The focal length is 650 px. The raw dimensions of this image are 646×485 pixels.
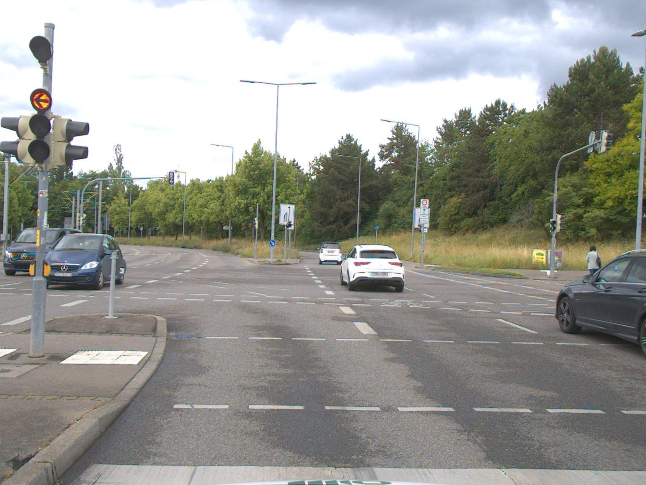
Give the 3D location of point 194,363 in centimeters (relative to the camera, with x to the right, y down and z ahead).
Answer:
(-160, 143, 806)

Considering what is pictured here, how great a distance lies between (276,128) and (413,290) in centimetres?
2328

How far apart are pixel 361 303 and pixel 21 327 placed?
8260 millimetres

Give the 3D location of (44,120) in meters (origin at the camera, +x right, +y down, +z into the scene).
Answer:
(-3.25, -1.36, 7.53)

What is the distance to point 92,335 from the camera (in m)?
9.94

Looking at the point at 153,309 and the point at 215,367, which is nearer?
the point at 215,367

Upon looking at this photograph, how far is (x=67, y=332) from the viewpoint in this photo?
32.5 feet

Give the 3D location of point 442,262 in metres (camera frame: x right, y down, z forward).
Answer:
(8.31, 1.35, 45.46)

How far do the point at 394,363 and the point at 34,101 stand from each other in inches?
207

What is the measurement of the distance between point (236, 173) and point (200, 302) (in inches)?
2251

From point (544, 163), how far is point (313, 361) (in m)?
50.3

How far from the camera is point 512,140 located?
2334 inches

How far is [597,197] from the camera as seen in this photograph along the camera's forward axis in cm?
4876

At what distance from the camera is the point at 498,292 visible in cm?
2157

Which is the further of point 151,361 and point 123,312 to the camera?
point 123,312

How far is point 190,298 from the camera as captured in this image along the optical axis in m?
16.7

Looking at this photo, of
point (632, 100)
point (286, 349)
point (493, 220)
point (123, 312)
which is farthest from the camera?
point (493, 220)

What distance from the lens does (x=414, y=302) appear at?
16.9 metres

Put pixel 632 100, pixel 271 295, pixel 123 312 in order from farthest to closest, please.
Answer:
pixel 632 100 → pixel 271 295 → pixel 123 312

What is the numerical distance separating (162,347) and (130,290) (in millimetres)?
10359

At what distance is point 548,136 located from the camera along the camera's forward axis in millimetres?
54894

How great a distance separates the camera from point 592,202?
164 ft
